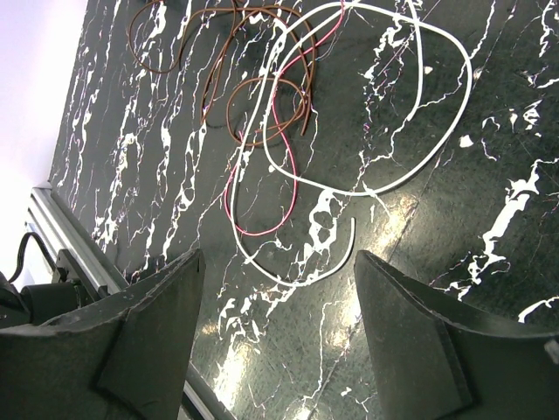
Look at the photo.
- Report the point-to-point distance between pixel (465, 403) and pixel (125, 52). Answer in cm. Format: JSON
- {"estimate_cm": 50.1}
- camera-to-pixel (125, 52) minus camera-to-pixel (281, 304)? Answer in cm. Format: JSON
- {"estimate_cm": 18.0}
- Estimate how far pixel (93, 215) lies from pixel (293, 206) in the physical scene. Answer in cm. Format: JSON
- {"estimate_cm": 34.4}
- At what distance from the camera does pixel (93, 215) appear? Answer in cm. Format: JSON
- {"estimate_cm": 46.7}
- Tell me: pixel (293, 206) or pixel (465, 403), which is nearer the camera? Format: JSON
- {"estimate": "pixel (465, 403)"}
